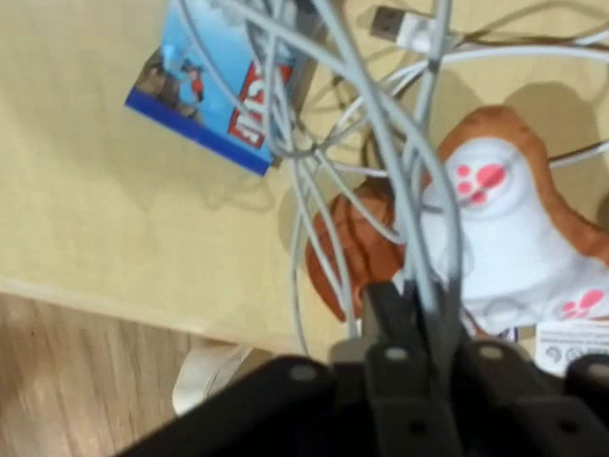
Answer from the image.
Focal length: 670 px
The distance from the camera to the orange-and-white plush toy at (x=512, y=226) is 255 mm.
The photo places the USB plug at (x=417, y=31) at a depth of 282 mm.
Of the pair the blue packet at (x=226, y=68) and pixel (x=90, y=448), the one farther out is pixel (x=90, y=448).
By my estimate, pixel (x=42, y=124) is 357 mm from the camera.
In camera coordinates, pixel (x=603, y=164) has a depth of 297 mm.
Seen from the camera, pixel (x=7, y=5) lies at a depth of 325 mm.
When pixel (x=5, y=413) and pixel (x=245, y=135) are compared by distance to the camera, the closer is pixel (x=245, y=135).
